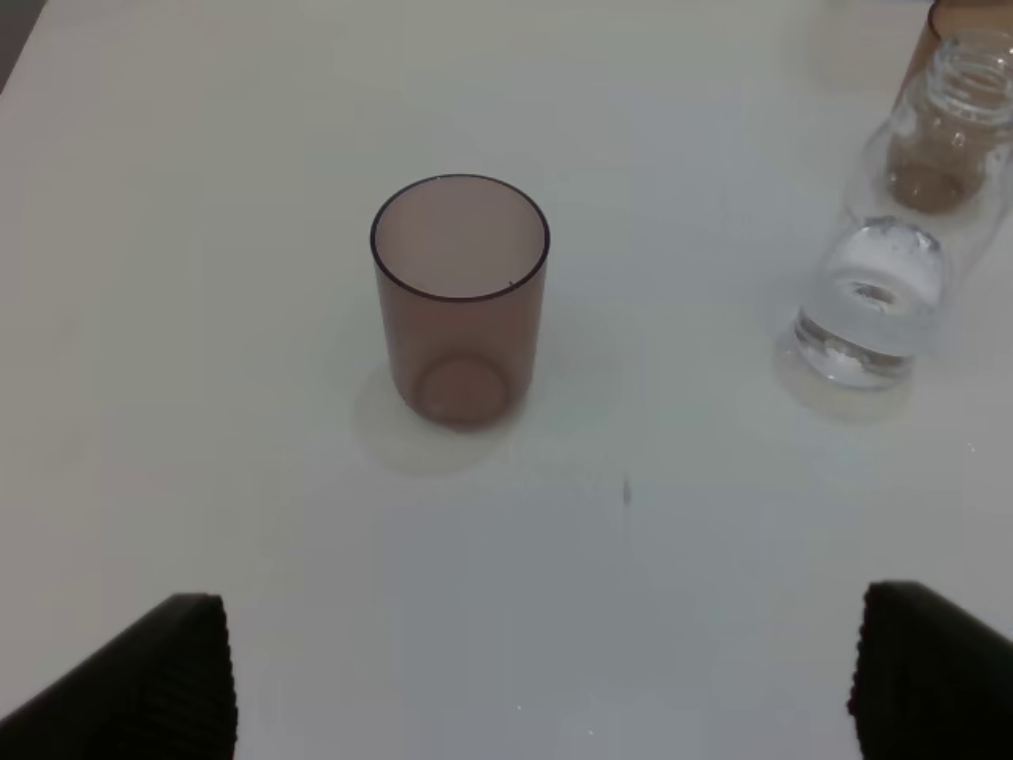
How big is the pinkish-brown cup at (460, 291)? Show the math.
Physical size ≈ 10.7 cm
Endpoints: (460, 174), (460, 429)
Apparent size = 429 − 174 = 255 px
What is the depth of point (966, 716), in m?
0.093
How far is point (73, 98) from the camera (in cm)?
53.2
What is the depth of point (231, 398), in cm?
41.5
